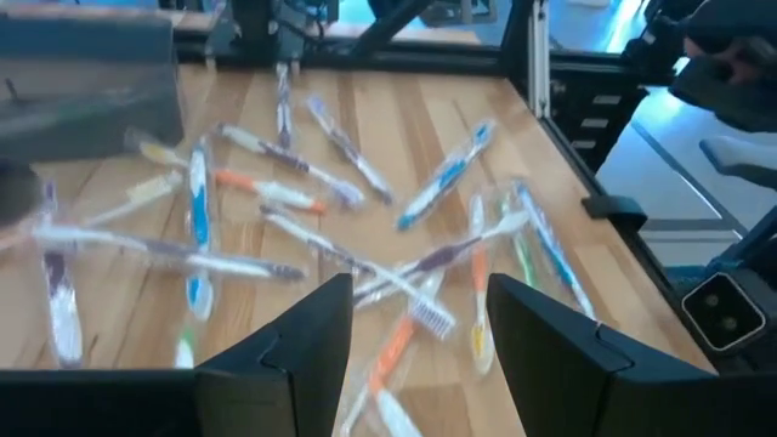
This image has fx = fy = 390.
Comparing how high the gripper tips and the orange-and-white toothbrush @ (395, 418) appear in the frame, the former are higher.
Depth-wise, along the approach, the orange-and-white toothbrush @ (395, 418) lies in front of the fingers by 74 mm.
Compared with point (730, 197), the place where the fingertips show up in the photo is lower.
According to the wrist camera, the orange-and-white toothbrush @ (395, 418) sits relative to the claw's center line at 125 mm down.
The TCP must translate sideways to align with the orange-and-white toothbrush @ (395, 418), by 8 mm to the left.
